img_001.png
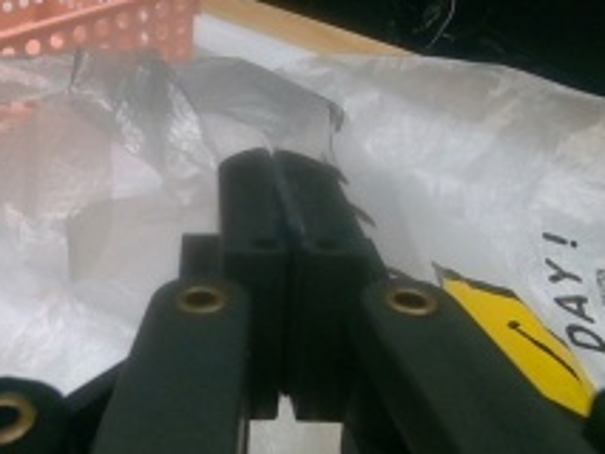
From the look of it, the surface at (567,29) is 68.6in from the camera.
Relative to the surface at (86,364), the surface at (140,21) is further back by 4.6in.
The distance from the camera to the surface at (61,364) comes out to 9.6in.
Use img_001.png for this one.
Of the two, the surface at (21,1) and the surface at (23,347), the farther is the surface at (21,1).
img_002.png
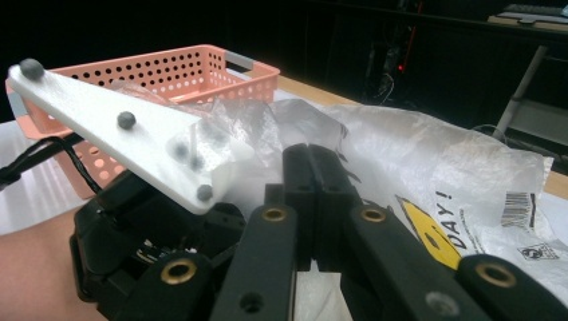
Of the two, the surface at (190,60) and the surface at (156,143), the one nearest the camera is the surface at (156,143).
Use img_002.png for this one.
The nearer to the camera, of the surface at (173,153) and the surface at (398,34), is the surface at (173,153).
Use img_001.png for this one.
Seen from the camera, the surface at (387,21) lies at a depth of 72.7in.
